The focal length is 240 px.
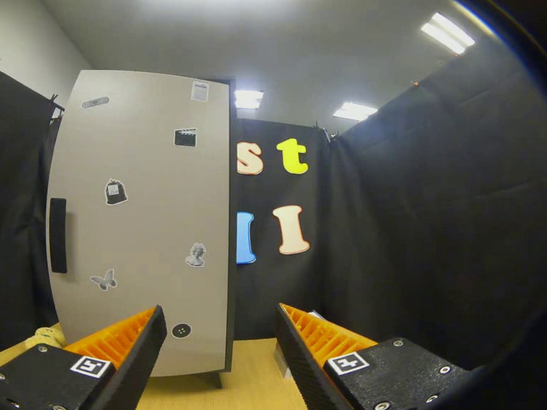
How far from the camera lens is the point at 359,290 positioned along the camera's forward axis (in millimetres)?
1044

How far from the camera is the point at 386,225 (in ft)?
3.262

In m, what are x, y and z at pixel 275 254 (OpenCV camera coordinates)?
(0.017, 0.296, 1.217)

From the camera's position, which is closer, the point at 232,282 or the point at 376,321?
the point at 232,282

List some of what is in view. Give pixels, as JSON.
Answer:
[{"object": "door", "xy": [145, 229]}]

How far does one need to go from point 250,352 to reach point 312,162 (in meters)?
1.248

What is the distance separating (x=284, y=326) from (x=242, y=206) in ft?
3.769

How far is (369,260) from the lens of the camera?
41.32 inches

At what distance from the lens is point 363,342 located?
89mm

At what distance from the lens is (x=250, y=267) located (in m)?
1.166

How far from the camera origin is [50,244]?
22.9 centimetres

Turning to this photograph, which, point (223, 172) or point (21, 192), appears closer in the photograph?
point (223, 172)

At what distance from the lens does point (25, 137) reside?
0.617 meters

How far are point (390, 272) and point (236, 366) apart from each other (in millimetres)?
761

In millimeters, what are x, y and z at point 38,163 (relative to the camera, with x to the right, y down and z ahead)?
(-1184, -258, 712)

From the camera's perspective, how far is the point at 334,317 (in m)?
1.098

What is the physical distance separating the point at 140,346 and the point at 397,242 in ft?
3.424

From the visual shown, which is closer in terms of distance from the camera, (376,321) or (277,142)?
(376,321)
